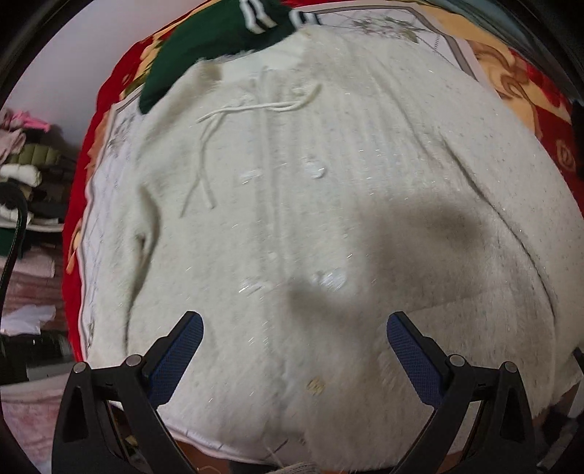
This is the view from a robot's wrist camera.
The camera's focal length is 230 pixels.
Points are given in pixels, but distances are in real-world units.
how far is it the spot at pixel (x=218, y=369) to the spot at pixel (x=215, y=313)
Answer:
They're about 6.2 centimeters apart.
Is it the case that the spot at pixel (x=344, y=313) lies farther from the camera than the spot at pixel (x=213, y=298)? Return a boolean.
Answer:
false
From where this photo was taken, how far away is the spot at pixel (x=209, y=242)?
Answer:
The camera is 22.4 centimeters from the spot at pixel (x=209, y=242).
Which one is farther, camera-wise: the spot at pixel (x=373, y=346) or the spot at pixel (x=218, y=369)?
Answer:
The spot at pixel (x=218, y=369) lies farther out.
